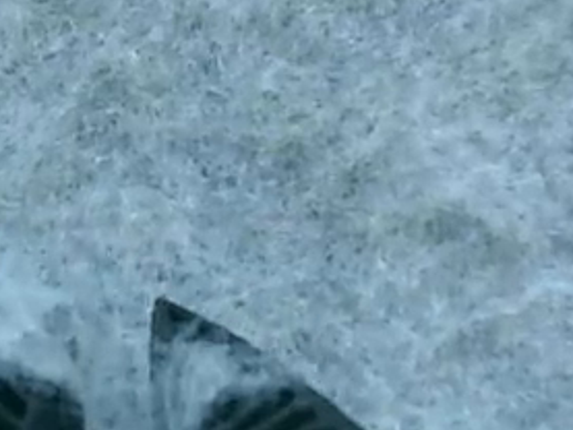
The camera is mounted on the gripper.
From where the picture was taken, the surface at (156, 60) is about 13.6 centimetres away.
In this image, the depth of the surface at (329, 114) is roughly 13.7 centimetres.
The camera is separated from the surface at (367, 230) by 13.7 centimetres.
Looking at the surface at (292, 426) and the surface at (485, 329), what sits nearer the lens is the surface at (292, 426).
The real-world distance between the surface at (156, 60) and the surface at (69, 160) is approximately 1.9 centimetres.
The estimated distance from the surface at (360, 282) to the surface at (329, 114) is 2.4 centimetres.
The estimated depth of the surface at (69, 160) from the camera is 13.4 centimetres.
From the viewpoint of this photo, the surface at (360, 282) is 13.6 centimetres away.
